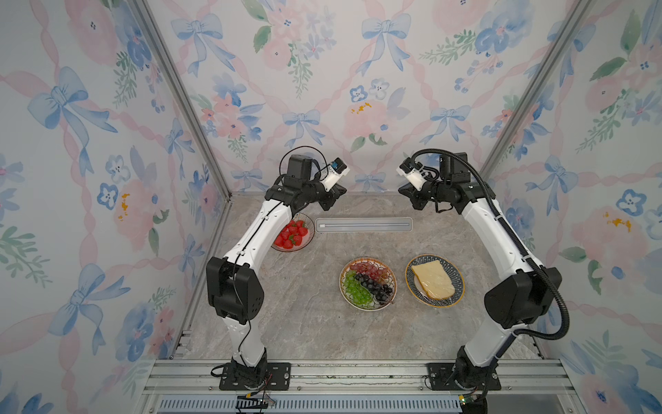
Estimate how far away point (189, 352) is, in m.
0.804
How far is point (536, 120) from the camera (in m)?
0.894
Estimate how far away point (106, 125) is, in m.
0.598
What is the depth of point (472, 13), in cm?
73.6
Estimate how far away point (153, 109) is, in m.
0.780
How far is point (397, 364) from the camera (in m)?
0.790
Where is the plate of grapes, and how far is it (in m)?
(365, 284), 0.896 m
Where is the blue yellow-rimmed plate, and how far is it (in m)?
(433, 279), 0.917 m
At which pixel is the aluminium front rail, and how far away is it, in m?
(363, 388), 0.748 m
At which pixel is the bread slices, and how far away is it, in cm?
(437, 283), 90.3 cm
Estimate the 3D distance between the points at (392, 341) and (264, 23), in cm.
104.4
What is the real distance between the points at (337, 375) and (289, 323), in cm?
21.8
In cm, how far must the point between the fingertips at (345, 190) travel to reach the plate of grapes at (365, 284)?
33.3
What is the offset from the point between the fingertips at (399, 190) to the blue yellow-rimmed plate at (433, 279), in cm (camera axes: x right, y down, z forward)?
14.3, 30.6, 8.4
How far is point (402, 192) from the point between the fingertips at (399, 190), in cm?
1.7
